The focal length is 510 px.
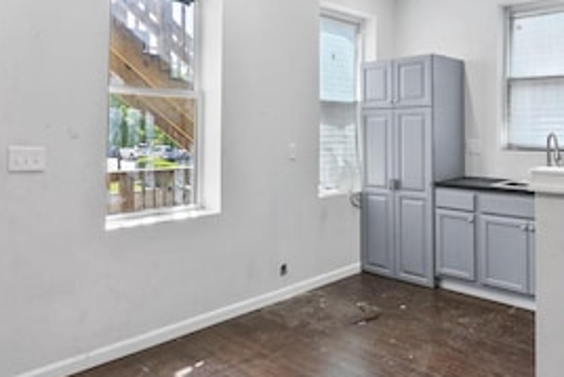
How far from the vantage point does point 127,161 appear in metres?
3.18

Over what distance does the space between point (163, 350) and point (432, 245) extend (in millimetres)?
2305

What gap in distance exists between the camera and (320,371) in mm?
2877

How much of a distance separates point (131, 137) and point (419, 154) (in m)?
2.38

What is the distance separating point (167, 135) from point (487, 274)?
263 centimetres

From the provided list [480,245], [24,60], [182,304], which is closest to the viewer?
[24,60]

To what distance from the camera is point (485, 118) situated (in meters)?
4.44

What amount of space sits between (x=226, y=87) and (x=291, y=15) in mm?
898

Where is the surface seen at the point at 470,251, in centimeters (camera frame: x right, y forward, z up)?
(150, 407, -47)

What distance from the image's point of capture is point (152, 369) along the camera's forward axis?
2.93 meters

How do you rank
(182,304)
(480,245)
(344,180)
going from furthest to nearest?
(344,180)
(480,245)
(182,304)

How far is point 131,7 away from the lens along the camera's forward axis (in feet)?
10.2

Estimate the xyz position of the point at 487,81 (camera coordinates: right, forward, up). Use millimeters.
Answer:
(1826, 4380, 972)

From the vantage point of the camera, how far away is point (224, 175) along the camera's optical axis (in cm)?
353

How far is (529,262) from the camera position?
12.2 feet

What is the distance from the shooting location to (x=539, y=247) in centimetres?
163

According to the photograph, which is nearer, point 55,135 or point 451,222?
point 55,135

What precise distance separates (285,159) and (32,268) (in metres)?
1.91

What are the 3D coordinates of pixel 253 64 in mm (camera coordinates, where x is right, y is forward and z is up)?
(-200, 3630, 923)

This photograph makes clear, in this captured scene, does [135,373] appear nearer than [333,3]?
Yes

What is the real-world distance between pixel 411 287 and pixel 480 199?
0.95 m

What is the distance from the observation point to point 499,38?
168 inches

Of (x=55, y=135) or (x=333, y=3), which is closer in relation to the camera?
(x=55, y=135)
